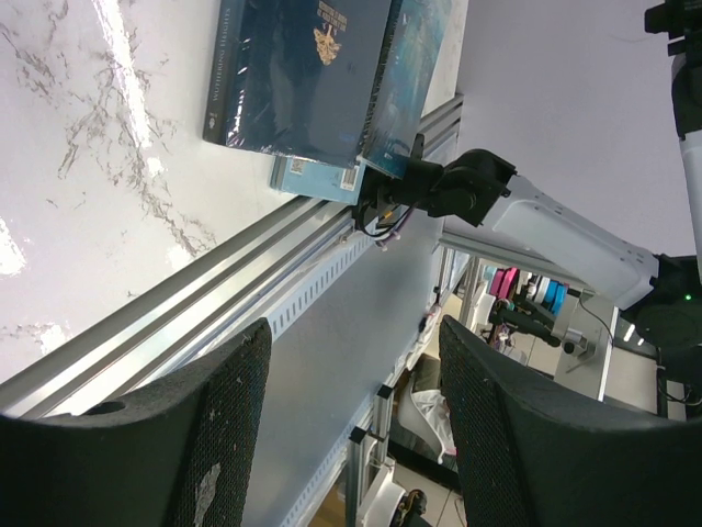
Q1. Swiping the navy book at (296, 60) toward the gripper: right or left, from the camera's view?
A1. right

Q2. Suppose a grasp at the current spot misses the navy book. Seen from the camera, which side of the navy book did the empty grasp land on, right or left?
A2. right

